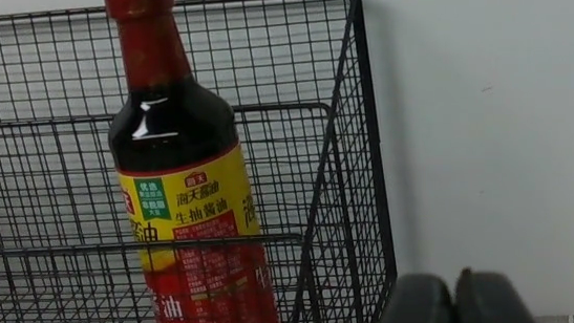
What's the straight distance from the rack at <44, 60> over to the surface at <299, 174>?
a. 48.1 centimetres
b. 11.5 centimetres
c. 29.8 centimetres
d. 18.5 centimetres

d. 18.5 centimetres

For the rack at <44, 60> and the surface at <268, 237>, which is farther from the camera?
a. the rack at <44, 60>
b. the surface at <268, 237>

a. the rack at <44, 60>

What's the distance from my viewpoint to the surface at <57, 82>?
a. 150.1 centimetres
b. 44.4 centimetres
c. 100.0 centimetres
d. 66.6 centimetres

d. 66.6 centimetres

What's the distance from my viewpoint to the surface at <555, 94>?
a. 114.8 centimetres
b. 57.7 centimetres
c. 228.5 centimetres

b. 57.7 centimetres

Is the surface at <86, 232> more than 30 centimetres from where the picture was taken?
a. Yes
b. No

a. Yes

